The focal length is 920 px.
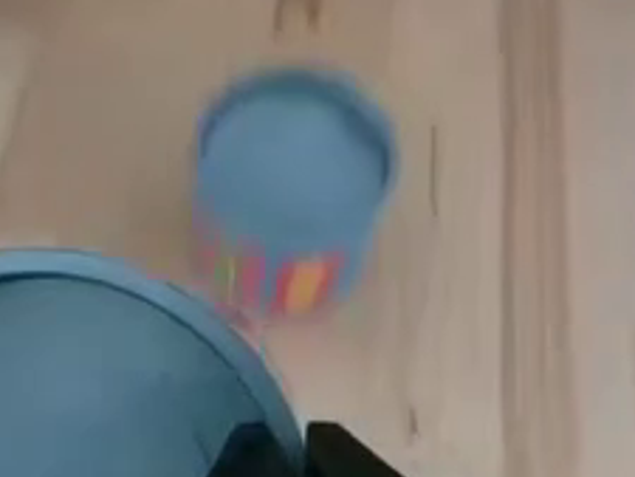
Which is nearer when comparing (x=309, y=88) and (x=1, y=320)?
(x=1, y=320)

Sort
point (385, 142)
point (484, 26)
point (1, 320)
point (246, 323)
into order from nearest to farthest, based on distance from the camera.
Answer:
point (1, 320) < point (385, 142) < point (246, 323) < point (484, 26)

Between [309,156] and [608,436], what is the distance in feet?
0.454

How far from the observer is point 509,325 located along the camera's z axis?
1.087 ft

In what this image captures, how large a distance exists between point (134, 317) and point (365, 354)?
0.213 metres

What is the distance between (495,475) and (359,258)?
8.4 cm

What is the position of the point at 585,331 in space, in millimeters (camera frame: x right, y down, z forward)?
(93, 33, 334)

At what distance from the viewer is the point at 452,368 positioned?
1.051 ft

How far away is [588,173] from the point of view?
367 mm

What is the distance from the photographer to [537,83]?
385 mm

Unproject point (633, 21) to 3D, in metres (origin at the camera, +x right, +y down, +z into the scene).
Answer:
(0.130, -0.090, 0.408)

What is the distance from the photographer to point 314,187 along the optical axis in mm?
285

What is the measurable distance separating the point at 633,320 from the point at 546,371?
40mm

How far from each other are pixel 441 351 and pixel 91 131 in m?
0.153

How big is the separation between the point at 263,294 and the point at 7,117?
0.418 ft

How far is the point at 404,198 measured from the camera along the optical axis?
35.0 cm

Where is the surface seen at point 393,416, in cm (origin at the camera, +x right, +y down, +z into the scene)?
(2.5, 6.0, 30.9)

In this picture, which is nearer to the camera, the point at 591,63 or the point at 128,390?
the point at 128,390

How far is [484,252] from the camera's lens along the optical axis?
34.4 centimetres

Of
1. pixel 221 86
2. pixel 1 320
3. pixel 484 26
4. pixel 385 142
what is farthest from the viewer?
pixel 484 26

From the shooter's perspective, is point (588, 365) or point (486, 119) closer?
point (588, 365)

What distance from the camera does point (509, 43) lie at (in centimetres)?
39.4

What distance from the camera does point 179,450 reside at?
0.359 feet
